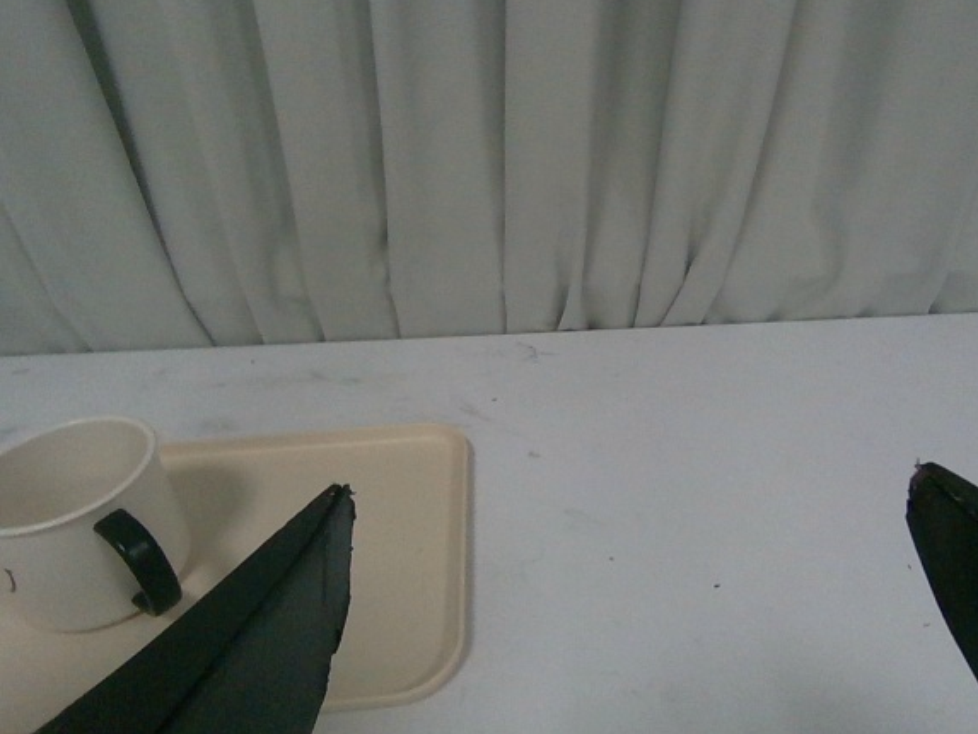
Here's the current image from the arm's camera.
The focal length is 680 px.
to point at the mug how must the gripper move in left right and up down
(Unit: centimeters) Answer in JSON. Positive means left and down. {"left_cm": 24.3, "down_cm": 17.8}
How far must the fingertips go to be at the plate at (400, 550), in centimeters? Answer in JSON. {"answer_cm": 35.8}
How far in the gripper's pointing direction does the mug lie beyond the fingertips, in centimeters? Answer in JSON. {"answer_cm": 16.9}
